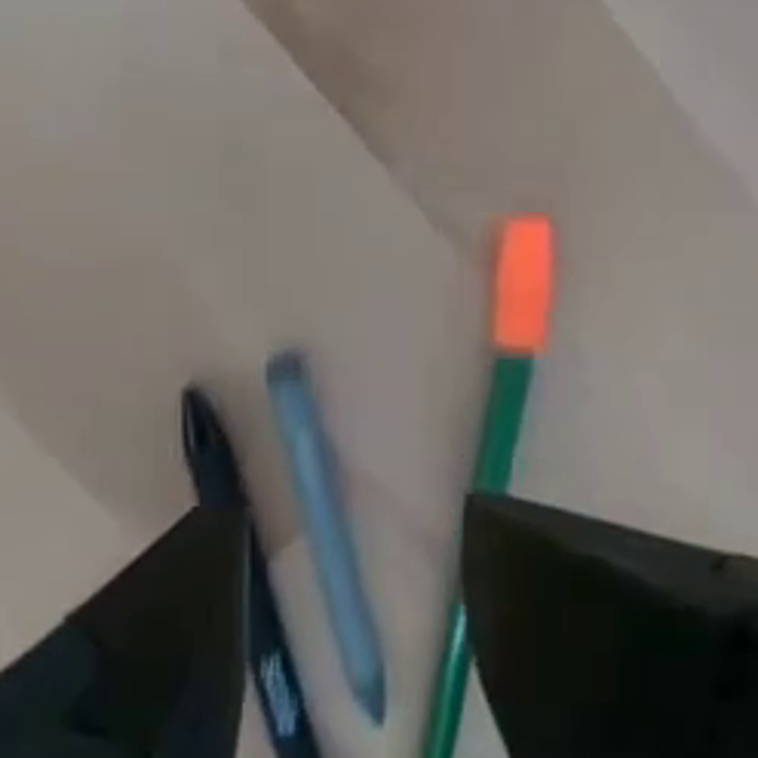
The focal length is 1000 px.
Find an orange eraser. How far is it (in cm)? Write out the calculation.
Location: (523, 283)
Opposite edges: (523, 216), (523, 351)
Size in the image = 351 - 216 = 135 px
True size ≈ 2.6 cm
Distance = focal length · true size / size in the image = 1000 · 2.6 / 135 = 19.3 cm
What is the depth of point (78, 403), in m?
0.214
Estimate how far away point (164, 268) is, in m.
0.203
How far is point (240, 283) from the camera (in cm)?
20.3
